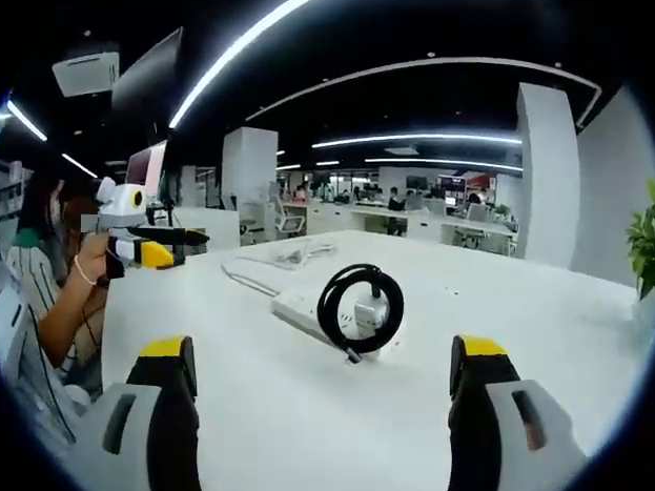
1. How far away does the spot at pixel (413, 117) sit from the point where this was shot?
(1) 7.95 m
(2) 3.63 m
2
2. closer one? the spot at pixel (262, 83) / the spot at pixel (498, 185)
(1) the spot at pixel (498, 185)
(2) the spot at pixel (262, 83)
2
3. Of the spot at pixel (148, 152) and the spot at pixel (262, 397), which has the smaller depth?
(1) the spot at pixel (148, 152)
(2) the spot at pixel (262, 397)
2
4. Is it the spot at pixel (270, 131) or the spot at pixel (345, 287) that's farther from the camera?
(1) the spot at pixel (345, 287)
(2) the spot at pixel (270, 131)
2
